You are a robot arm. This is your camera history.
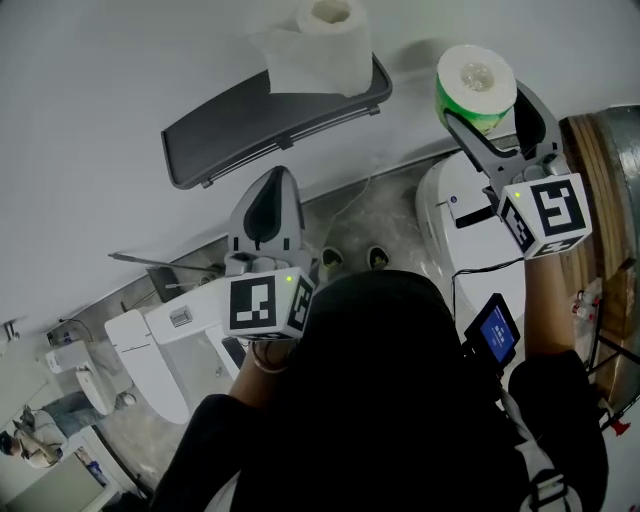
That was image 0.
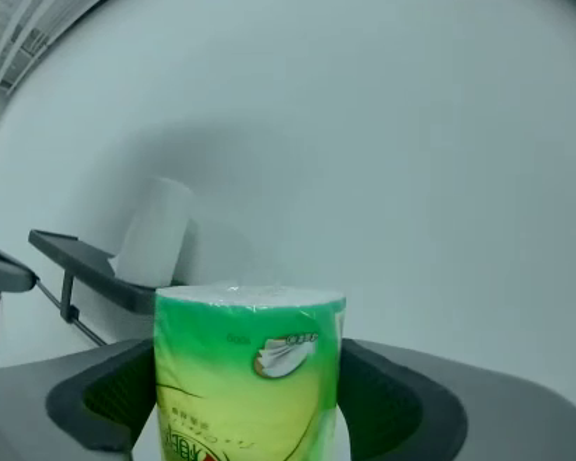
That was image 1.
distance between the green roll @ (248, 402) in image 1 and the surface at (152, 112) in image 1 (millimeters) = 408
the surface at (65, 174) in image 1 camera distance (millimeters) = 312
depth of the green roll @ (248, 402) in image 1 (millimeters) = 51
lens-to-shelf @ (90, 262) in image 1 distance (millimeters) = 154
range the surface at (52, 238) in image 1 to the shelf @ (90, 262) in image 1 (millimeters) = 123
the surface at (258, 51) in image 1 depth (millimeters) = 275
